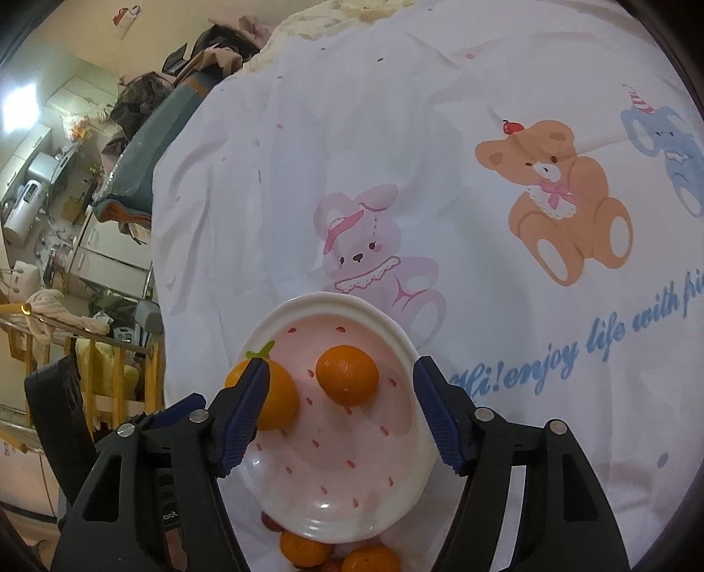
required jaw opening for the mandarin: 3.9 cm
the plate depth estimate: 15.6 cm
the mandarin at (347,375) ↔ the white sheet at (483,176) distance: 16.9 cm
